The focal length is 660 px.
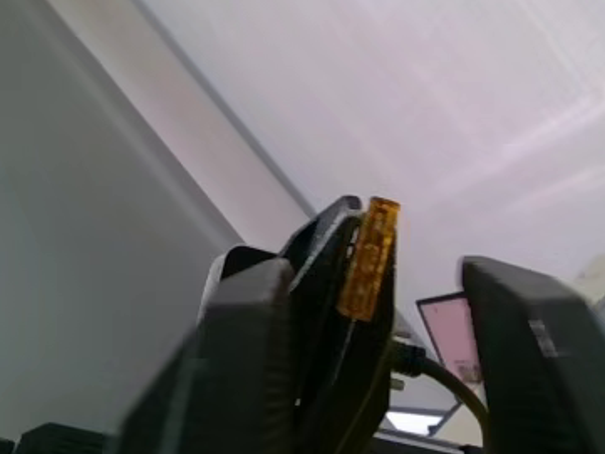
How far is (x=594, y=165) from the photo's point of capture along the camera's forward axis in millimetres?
899

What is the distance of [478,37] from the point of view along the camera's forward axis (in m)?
0.896

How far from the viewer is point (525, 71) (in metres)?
0.880

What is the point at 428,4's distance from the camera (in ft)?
3.007

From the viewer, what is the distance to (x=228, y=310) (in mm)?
75

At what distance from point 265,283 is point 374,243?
0.089 ft

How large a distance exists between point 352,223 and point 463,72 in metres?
0.900

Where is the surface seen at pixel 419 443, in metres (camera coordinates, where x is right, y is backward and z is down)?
(0.030, -0.169, 0.056)

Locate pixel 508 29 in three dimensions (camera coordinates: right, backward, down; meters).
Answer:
(0.272, -0.855, -0.259)

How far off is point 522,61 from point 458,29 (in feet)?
0.330

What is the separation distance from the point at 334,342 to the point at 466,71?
90.3 cm

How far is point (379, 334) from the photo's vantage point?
11.0 cm

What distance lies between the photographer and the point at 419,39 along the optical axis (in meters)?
0.968

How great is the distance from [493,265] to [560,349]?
26 millimetres

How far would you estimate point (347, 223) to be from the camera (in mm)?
110

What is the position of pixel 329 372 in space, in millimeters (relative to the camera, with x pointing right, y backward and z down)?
(5, -113, 25)

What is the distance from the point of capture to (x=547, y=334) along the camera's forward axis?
0.231 feet
